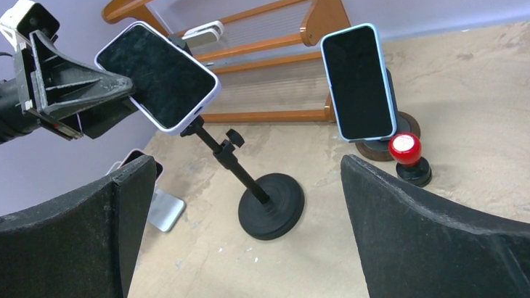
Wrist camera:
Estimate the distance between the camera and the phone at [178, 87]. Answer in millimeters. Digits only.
315
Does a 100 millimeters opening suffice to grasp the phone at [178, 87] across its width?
yes
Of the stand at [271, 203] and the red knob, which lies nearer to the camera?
red knob
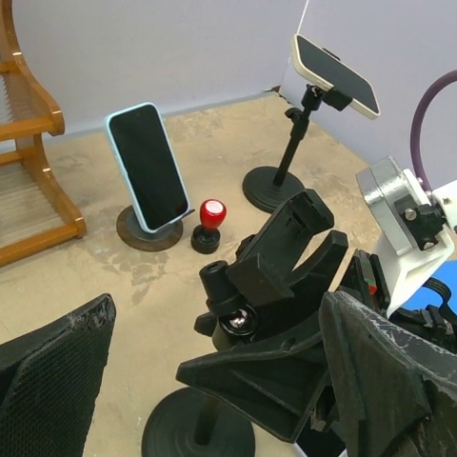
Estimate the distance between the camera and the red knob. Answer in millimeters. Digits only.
537
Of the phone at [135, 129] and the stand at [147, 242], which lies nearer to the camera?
phone
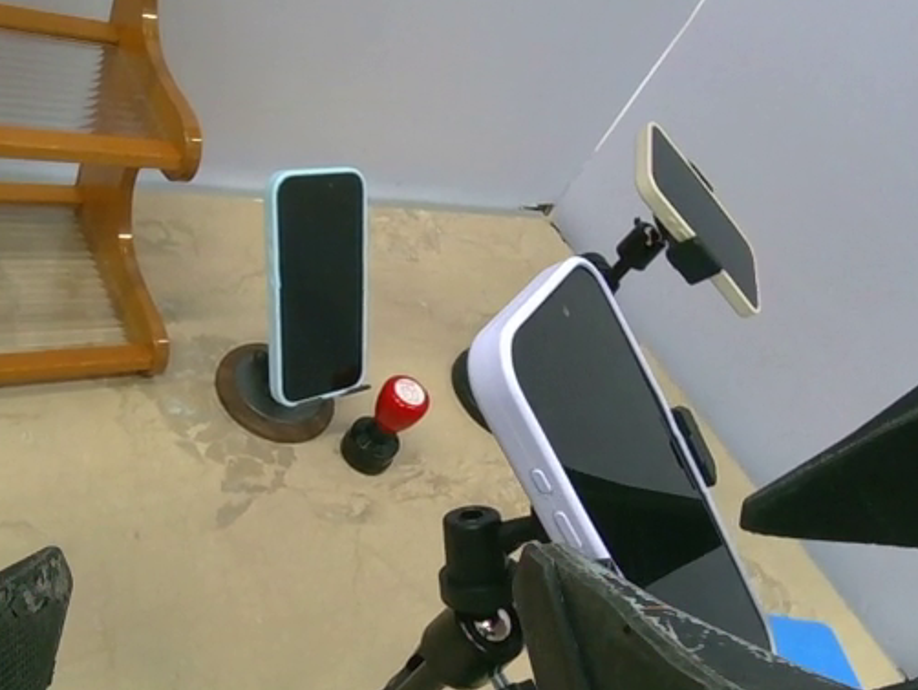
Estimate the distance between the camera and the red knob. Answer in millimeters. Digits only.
540
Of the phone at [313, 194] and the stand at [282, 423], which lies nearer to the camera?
phone
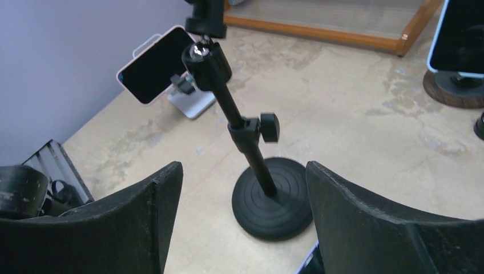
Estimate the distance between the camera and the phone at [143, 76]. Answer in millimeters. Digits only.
427
